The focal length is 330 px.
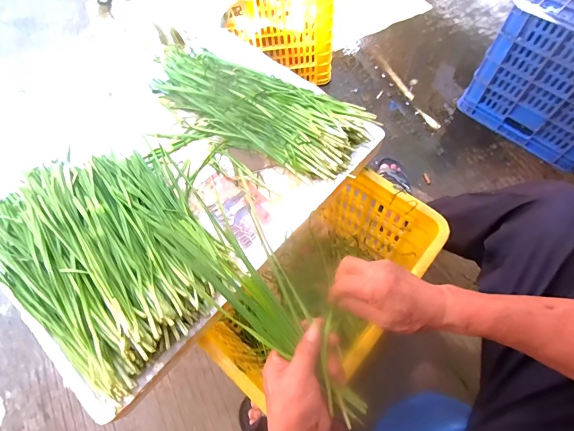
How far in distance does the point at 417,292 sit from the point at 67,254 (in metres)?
0.447

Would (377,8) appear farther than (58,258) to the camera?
Yes

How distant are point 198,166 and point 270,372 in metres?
0.374

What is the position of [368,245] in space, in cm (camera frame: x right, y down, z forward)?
(21.0, 7.6, 83.0)

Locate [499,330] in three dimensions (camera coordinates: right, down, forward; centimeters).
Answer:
(23.1, 12.5, 34.8)

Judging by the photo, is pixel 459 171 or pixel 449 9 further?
pixel 449 9

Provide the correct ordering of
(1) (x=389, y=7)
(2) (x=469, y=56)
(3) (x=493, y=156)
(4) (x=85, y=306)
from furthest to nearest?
1. (1) (x=389, y=7)
2. (2) (x=469, y=56)
3. (3) (x=493, y=156)
4. (4) (x=85, y=306)

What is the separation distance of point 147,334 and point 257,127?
0.360m

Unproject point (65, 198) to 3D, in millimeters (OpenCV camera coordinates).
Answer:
(-319, -25, 497)

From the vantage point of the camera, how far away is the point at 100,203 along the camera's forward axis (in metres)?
0.503

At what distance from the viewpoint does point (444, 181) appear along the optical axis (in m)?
0.970

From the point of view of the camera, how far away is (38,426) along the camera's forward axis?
789 mm

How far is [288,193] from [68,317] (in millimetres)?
351

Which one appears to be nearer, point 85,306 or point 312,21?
point 85,306

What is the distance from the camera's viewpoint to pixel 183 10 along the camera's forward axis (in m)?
1.246

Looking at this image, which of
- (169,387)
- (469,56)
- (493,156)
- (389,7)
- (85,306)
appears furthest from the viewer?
(389,7)

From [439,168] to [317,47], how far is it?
0.536 meters

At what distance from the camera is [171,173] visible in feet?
1.958

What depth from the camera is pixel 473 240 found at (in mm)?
586

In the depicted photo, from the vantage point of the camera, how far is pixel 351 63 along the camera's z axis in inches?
47.51

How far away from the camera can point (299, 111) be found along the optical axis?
0.551 meters

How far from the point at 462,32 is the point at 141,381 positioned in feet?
4.688

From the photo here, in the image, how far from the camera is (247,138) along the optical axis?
1.933 feet
